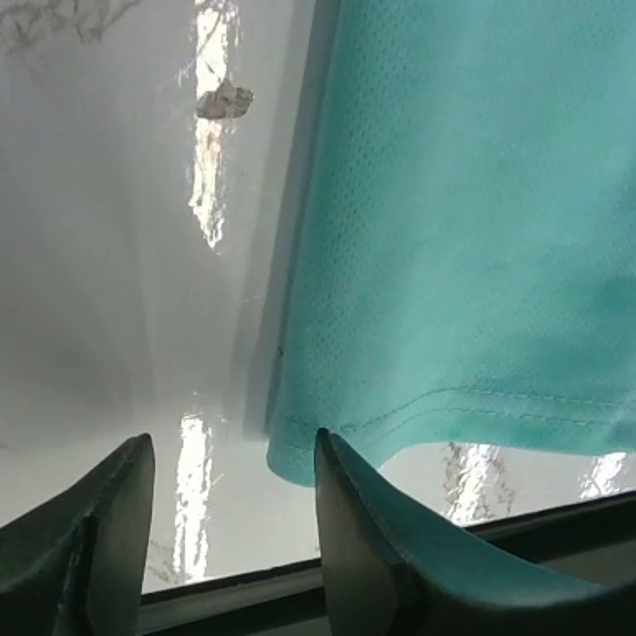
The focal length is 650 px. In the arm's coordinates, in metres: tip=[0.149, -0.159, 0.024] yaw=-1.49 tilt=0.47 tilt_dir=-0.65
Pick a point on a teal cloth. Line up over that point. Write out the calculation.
Teal cloth: pixel (527, 260)
Spot straight below the gripper: (207, 411)
Gap right in the picture ≈ 0.089 m
Gap up in the picture ≈ 0.029 m
Picture right, in the arm's axes = (cos(yaw), sin(yaw)) = (cos(-1.49), sin(-1.49)) = (0.081, -0.997)
Picture up, in the arm's axes = (-sin(yaw), cos(yaw)) = (0.997, 0.081)
Move = gap right × picture right + gap up × picture up = 0.089 × (0.081, -0.997) + 0.029 × (0.997, 0.081) = (0.036, -0.086) m
Target = tip + move = (0.149, -0.159) + (0.036, -0.086) = (0.185, -0.245) m
Length of the move = √(0.036² + (-0.086)²) = 0.093 m
Lined up already (within 0.02 m)? 0.093 ≥ 0.02, so no
